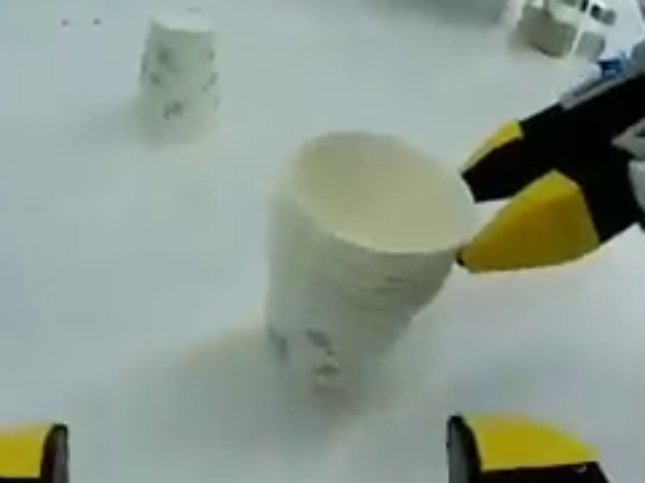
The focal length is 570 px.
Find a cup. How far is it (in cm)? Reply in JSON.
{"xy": [176, 71], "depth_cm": 38.4}
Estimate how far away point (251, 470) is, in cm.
21.9
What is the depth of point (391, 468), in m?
0.227
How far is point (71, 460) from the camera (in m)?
0.208
